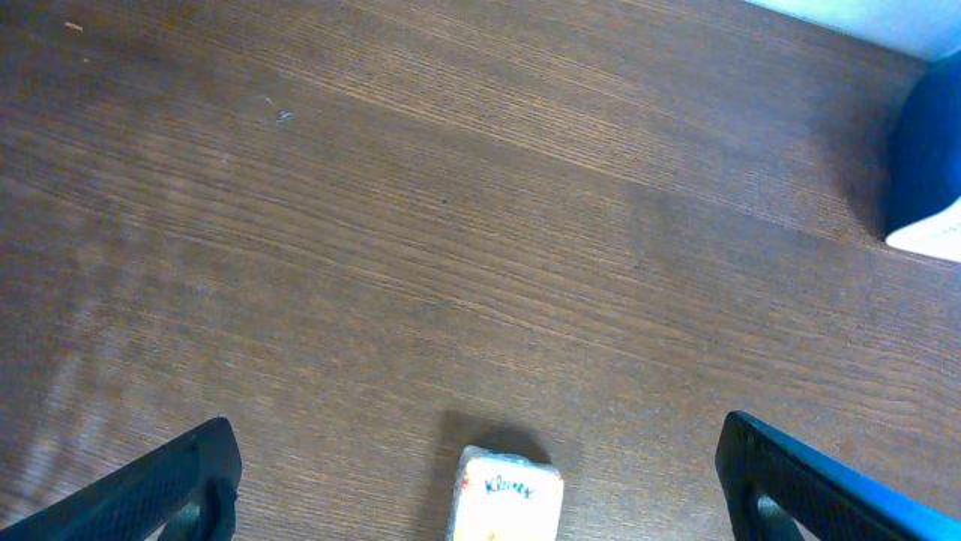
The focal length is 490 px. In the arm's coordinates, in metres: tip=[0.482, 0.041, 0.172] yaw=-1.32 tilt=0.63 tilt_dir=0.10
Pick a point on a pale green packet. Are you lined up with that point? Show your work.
Pale green packet: at (508, 490)
Going straight down, the gripper lands at: (445, 386)
Offset right in the picture ≈ 0.031 m
Offset up in the picture ≈ -0.048 m
Picture right, in the arm's axes = (cos(yaw), sin(yaw)) = (cos(-1.32), sin(-1.32)) = (0.248, -0.969)
Picture up, in the arm's axes = (-sin(yaw), cos(yaw)) = (0.969, 0.248)
Move = offset right × picture right + offset up × picture up = 0.031 × (0.248, -0.969) + (-0.048) × (0.969, 0.248) = (-0.039, -0.042) m
New position = tip + move = (0.482, 0.041) + (-0.039, -0.042) = (0.443, -0.001) m
Length of the move = √((-0.039)² + (-0.042)²) = 0.057 m
Lined up (within 0.02 m)? 0.057 ≥ 0.02, so no
